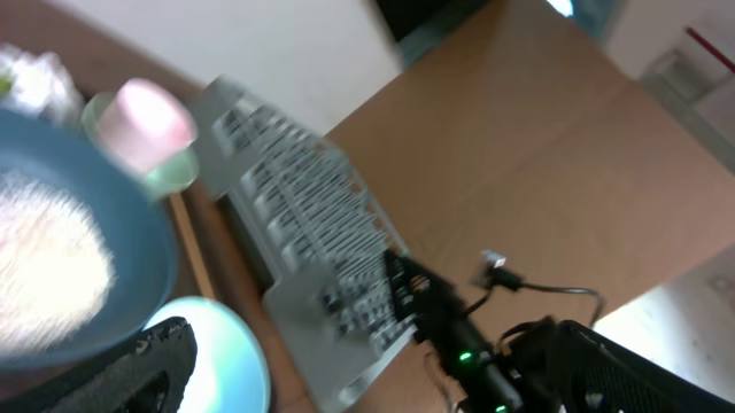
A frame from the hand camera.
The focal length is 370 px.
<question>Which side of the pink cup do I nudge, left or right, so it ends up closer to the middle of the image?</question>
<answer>Left</answer>
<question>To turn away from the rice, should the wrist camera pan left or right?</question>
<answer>Right</answer>
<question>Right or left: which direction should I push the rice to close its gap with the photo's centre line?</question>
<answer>Right</answer>
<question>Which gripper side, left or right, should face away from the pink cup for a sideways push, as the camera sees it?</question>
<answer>Right</answer>
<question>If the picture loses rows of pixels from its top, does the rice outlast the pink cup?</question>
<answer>Yes</answer>
